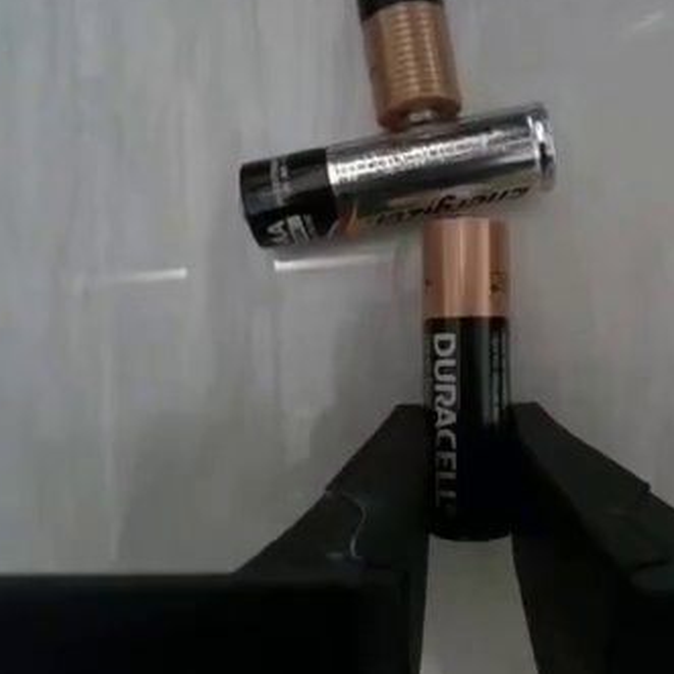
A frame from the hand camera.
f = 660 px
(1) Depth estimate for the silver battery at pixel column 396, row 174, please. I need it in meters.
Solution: The estimated depth of the silver battery at pixel column 396, row 174 from the camera is 0.099 meters.
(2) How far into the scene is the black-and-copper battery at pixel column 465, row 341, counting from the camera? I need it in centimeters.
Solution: Looking through the camera, the black-and-copper battery at pixel column 465, row 341 is about 9.7 centimeters away.
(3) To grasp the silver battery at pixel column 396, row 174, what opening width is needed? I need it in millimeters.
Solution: Width-wise, the silver battery at pixel column 396, row 174 comes in at 13 millimeters.
